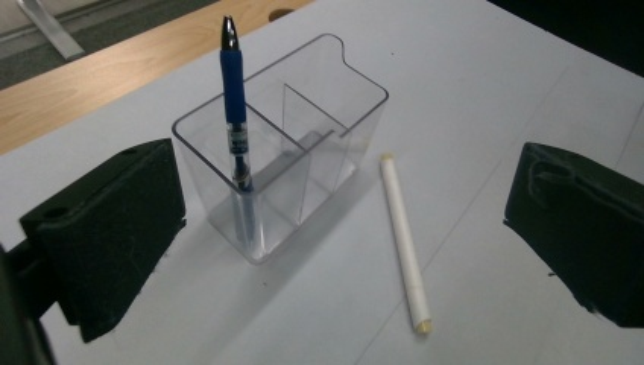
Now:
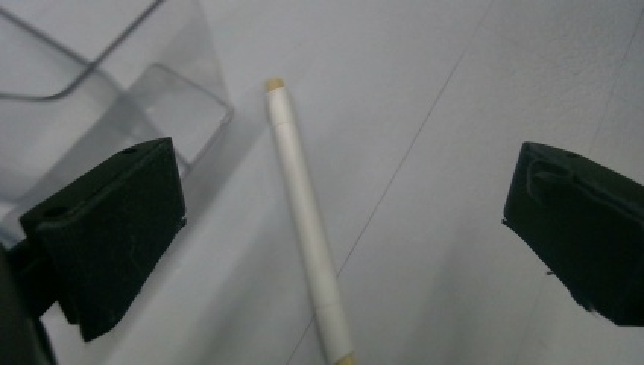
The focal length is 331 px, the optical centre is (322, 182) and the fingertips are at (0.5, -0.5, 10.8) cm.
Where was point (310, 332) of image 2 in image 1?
[401, 307]
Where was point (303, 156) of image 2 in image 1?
[403, 198]
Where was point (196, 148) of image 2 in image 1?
[335, 185]
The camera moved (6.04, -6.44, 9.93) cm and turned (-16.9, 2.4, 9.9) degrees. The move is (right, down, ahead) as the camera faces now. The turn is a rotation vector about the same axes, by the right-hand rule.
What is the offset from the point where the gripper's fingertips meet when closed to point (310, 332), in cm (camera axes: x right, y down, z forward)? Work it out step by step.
Same point in image 1: (401, 307)
Lens distortion: small
Corrected for the turn = (401, 307) rotated by (16.9, -2.4, -9.9) degrees = (393, 191)
Disparity in y = 191 - 332 = -141 px
Pixels from centre = 191 - 182 = 9 px
Depth = (focal length × move down - pixels from centre × move ahead) / disparity = (331 × (-6.44) - 9 × 9.93) / (-141) = (-2131.64 - 89.37) / (-141) = -2221.01 / (-141) = 15.8 cm
Right of the camera = (x - centre x) × depth / focal length = (310 - 322) × 15.8 / 331 = -0.6 cm
Down from the camera = (y - centre y) × depth / focal length = (332 - 182) × 15.8 / 331 = 7.2 cm
From the fingertips = (right, down, depth) - fingertips = (-0.6, 7.2, 15.8) - (0.5, -0.5, 10.8) = (-1.1, 7.7, 5.0) cm
Between the fingers? no
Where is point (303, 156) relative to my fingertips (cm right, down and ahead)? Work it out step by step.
Same point in image 1: (403, 198)
Lens distortion: small
Corrected for the turn = (403, 198) rotated by (16.9, -2.4, -9.9) degrees = (384, 86)
Disparity in x = 384 - 303 = 81 px
Pixels from centre = 384 - 322 = 62 px
Depth = (focal length × move right - pixels from centre × move ahead) / disparity = (331 × 6.04 - 62 × 9.93) / 81 = (1999.24 - 615.66) / 81 = 1383.58 / 81 = 17.1 cm
Right of the camera = (x - centre x) × depth / focal length = (303 - 322) × 17.1 / 331 = -1.0 cm
Down from the camera = (y - centre y) × depth / focal length = (156 - 182) × 17.1 / 331 = -1.3 cm
From the fingertips = (right, down, depth) - fingertips = (-1.0, -1.3, 17.1) - (0.5, -0.5, 10.8) = (-1.5, -0.8, 6.3) cm
Between the fingers? no
